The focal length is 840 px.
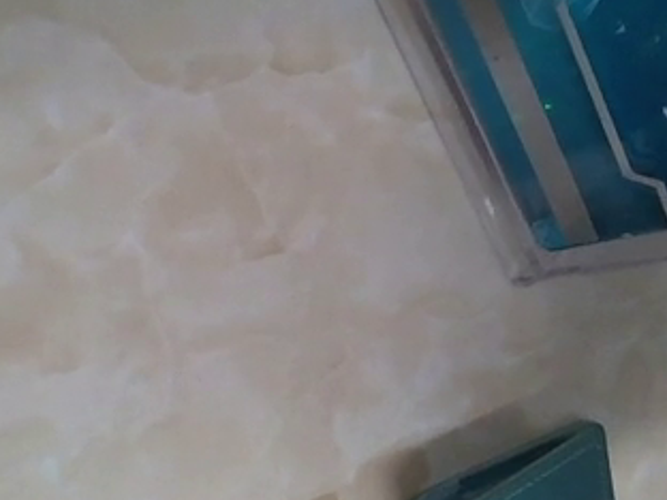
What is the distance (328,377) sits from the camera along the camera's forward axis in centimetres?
21.7

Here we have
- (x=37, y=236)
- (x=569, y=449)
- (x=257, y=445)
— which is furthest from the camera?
(x=569, y=449)

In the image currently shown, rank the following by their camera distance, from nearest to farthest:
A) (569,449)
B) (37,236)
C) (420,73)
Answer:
(37,236), (420,73), (569,449)

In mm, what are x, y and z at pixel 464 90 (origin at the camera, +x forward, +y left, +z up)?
(226, -34, 42)

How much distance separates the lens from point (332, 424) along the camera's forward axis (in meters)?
0.22

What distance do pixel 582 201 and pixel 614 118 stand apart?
0.084 ft

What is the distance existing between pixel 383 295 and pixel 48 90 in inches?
4.00

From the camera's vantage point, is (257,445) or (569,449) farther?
(569,449)

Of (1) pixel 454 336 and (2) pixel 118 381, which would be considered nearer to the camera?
(2) pixel 118 381

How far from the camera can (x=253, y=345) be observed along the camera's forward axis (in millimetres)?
203

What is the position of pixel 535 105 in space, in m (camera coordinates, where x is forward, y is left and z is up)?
(0.219, -0.051, 0.037)

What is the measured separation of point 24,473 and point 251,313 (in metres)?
0.06

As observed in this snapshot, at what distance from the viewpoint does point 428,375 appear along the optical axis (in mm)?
236

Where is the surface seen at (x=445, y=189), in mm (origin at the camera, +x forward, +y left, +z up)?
(235, -30, 17)

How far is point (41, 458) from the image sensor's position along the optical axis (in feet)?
0.57

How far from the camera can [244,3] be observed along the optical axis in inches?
7.72

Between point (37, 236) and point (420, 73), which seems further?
point (420, 73)

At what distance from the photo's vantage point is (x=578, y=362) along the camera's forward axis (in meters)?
0.27

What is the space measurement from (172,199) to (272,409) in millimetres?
58

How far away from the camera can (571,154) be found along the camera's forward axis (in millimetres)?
223

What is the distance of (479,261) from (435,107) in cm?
4.6

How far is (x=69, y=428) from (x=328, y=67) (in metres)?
0.11

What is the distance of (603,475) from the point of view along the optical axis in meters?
0.26
